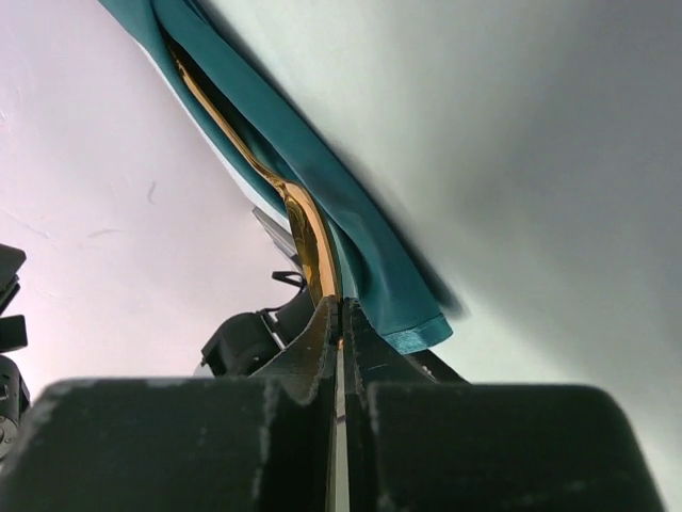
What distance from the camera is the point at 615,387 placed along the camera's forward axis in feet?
0.34

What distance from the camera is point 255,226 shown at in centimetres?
73.4

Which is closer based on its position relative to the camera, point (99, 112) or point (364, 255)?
point (364, 255)

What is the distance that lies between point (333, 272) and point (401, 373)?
0.282 ft

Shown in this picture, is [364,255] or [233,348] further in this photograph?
[233,348]

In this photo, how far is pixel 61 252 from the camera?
0.62 meters

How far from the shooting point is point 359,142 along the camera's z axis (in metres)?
0.14

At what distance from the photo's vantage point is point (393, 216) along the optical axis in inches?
6.26

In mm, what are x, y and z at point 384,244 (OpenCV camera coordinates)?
(14, -5, 158)

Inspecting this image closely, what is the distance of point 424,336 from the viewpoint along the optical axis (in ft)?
0.52

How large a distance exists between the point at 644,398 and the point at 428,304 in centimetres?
7.4

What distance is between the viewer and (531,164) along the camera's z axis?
7.8 centimetres

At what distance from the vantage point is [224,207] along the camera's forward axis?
0.70m

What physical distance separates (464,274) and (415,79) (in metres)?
0.07

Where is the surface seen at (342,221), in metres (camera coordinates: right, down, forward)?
(-0.001, -0.014, 0.160)

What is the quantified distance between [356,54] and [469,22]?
4.4 cm

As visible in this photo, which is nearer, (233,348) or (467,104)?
(467,104)

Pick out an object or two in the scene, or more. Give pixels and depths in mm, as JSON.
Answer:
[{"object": "gold spoon", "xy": [304, 229], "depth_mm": 176}, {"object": "narrow teal case", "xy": [319, 171], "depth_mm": 164}]
